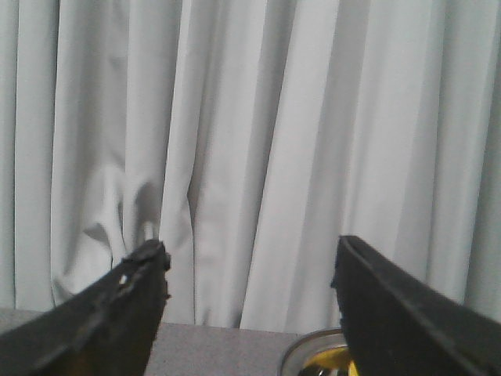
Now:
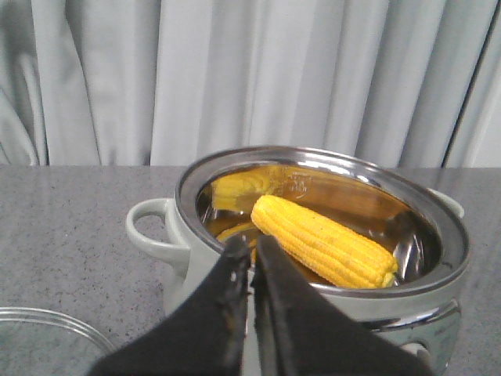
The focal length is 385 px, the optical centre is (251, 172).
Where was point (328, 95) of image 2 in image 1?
[421, 268]
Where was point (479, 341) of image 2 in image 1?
out of view
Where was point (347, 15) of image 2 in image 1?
[435, 193]
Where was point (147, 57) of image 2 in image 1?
[248, 227]
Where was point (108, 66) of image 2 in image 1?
[214, 233]
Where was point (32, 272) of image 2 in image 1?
out of view
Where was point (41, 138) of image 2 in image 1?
hidden
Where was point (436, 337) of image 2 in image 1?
out of view
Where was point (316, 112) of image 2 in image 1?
hidden
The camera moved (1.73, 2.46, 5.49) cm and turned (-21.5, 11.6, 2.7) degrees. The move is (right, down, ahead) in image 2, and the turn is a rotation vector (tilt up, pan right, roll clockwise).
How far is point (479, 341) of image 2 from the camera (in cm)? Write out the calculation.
Match in image 1: out of view, so can't triangulate
Depth by eye ≈ 39.6 cm
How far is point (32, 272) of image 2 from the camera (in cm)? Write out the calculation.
Match in image 1: out of view, so can't triangulate
Depth by eye ≈ 41.5 cm
